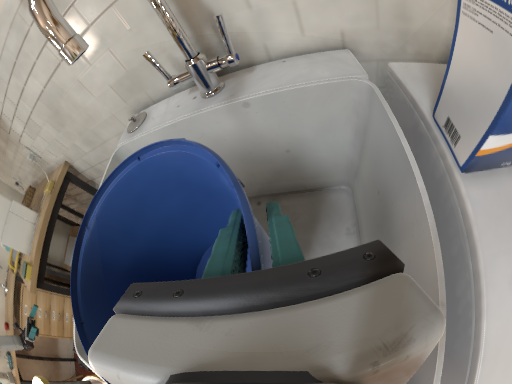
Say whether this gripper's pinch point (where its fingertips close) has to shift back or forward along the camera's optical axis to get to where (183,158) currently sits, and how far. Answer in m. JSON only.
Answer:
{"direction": "forward", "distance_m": 0.031}

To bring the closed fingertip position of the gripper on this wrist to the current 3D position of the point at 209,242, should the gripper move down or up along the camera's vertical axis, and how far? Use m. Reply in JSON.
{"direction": "down", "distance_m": 0.084}

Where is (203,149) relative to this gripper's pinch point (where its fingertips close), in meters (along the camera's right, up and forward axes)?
(-0.050, 0.062, -0.003)

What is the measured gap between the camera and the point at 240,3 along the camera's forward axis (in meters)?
0.240

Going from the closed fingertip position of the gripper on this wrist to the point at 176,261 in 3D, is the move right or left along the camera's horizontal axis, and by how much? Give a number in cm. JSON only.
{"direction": "left", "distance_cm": 15.8}

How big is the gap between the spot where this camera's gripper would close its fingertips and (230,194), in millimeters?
65

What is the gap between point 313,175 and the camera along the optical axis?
0.483 meters

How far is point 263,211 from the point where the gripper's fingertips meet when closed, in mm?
374

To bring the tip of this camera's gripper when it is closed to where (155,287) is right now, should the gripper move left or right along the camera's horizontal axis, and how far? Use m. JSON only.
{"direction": "left", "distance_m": 0.043}

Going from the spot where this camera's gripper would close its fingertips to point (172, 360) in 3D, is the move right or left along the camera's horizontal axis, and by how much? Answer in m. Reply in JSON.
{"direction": "left", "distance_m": 0.023}

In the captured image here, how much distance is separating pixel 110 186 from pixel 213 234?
22.5 centimetres

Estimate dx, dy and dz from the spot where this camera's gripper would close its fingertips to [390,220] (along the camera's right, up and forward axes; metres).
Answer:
(0.191, -0.018, 0.063)

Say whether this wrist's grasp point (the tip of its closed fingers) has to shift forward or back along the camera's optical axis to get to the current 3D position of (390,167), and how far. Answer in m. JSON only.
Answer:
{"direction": "forward", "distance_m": 0.049}

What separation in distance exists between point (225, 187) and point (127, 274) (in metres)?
0.228

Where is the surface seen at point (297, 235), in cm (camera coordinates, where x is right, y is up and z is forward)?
(10.4, -10.9, 49.5)

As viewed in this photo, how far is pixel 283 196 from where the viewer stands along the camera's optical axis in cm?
55.7

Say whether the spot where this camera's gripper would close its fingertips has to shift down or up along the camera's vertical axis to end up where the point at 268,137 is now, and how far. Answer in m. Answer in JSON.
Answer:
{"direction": "up", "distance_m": 0.128}

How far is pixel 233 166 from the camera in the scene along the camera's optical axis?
46.9cm

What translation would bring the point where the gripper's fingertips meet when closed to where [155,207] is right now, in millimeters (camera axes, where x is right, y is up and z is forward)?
(-160, -1, 111)

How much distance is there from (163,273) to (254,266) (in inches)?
11.98
